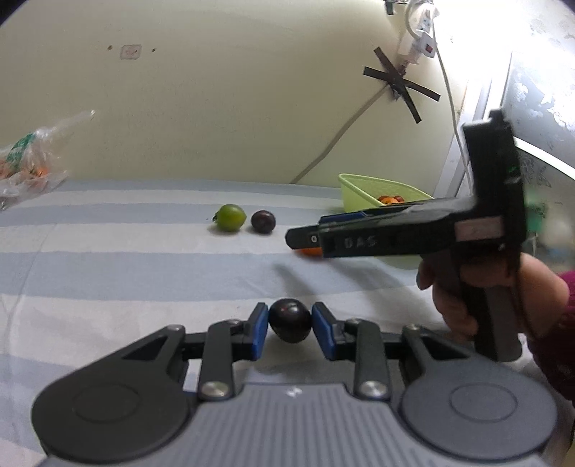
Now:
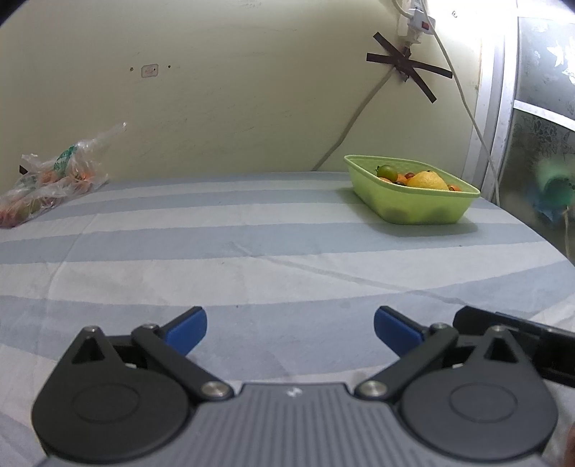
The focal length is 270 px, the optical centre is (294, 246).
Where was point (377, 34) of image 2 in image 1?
[378, 49]
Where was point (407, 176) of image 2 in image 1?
[397, 199]
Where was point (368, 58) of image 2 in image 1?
[365, 72]
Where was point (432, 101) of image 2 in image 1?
[417, 121]
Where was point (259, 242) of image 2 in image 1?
[271, 277]
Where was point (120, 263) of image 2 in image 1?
[100, 304]
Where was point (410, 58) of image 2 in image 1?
[404, 77]
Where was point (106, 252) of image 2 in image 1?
[77, 284]
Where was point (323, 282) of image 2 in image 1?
hidden
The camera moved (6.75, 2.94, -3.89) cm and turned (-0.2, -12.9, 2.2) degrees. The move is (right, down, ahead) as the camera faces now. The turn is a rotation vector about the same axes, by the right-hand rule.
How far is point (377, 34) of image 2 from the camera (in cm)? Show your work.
In image 1: (378, 49)
Lens distortion: too large to triangulate
Estimated depth ≈ 39.3 cm
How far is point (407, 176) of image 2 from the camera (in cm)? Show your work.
In image 1: (397, 199)
Lens distortion: too large to triangulate
Estimated depth ≈ 41.5 cm
